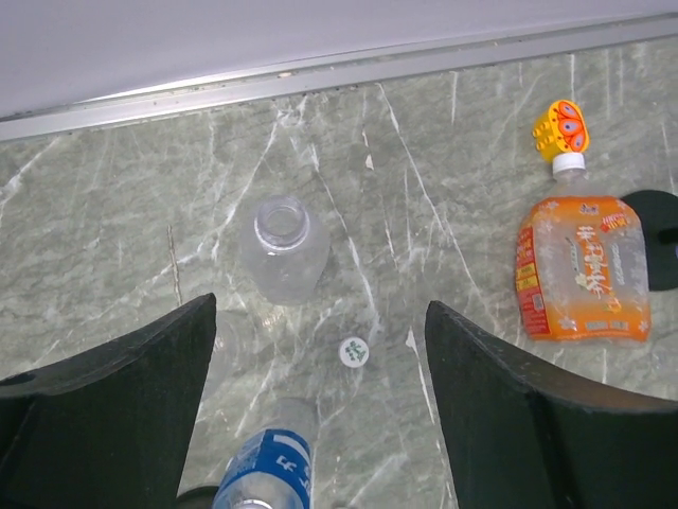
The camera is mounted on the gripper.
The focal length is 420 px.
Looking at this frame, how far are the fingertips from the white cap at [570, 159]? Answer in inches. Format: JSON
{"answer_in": 15.5}
